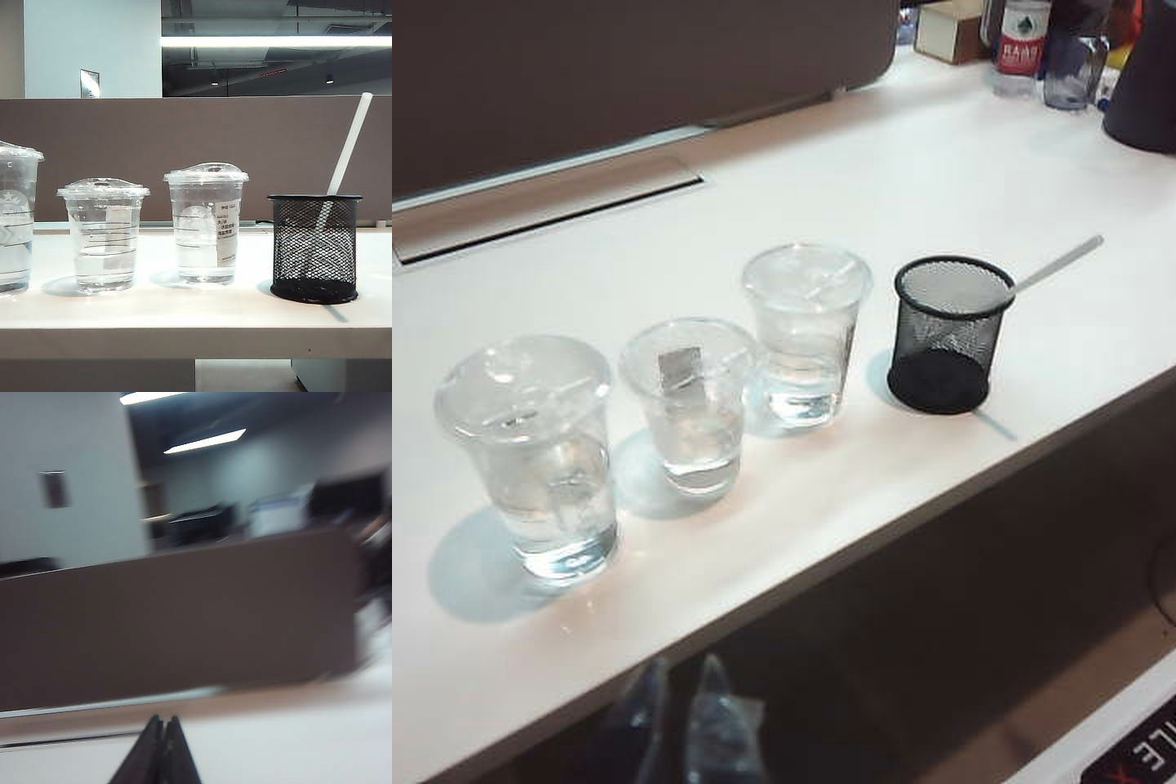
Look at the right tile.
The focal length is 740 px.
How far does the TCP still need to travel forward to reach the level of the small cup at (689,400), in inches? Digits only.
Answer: 13.6
